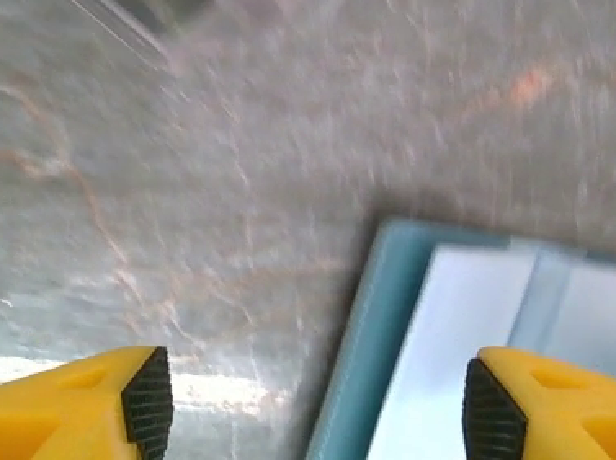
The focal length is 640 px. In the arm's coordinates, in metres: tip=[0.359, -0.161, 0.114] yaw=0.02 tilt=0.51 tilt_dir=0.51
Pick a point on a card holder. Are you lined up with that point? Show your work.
Card holder: pixel (432, 382)
Spot straight below the gripper: (165, 194)
Gap right in the image ≈ 0.084 m
Gap up in the image ≈ -0.079 m
Image right, in the arm's axes = (cos(yaw), sin(yaw)) = (cos(0.02), sin(0.02)) = (1.000, 0.020)
Image up, in the arm's axes = (-sin(yaw), cos(yaw)) = (-0.020, 1.000)
Move = gap right * image right + gap up * image up = 0.084 * (1.000, 0.020) + (-0.079) * (-0.020, 1.000) = (0.086, -0.077) m
Goal = tip + move = (0.359, -0.161) + (0.086, -0.077) = (0.445, -0.238) m
Distance to move = sqrt(0.086^2 + (-0.077)^2) = 0.115 m
Lined up (within 0.02 m)? 0.115 >= 0.02, so no
